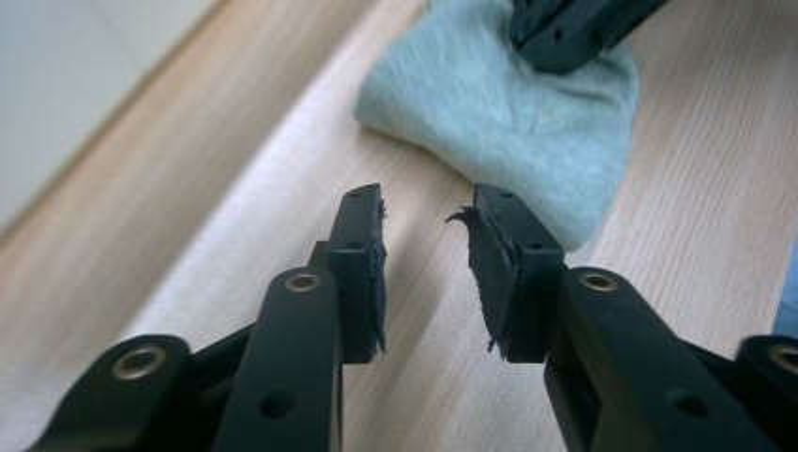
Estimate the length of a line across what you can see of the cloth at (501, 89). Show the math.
Real span ≈ 7.3 cm
Edge pixels: (405, 30), (623, 165)
Span in the image = √((623 − 405)² + (165 − 30)²) = 256 px
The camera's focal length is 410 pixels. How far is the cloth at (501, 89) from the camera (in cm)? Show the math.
Depth = focal length × real span ÷ span in the image = 410 × 7.3 ÷ 256 = 11.7 cm
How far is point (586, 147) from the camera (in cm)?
11.7
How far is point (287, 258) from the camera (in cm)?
12.3
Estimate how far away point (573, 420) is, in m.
0.068
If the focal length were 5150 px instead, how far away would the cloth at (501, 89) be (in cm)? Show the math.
Depth = focal length × real span ÷ span in the image = 5150 × 7.3 ÷ 256 = 146.9 cm
